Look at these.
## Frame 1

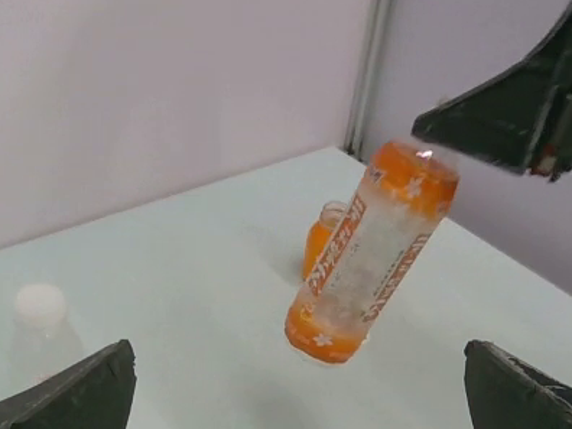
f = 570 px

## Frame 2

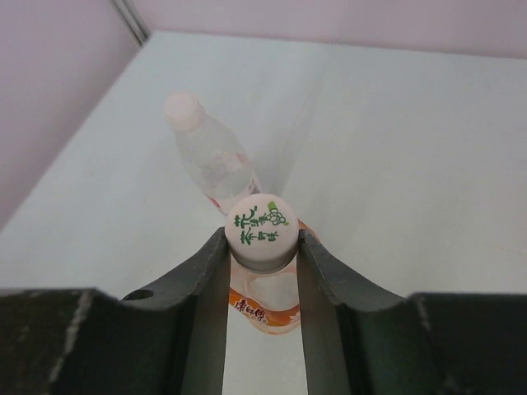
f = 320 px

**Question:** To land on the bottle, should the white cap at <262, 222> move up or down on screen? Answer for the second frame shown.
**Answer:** up

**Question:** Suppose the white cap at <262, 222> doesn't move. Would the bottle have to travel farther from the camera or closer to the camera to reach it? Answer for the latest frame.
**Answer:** closer

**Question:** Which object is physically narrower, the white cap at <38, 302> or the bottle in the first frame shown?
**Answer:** white cap

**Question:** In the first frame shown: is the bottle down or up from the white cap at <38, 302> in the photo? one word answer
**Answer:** up

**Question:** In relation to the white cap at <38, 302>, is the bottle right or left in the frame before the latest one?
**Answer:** right

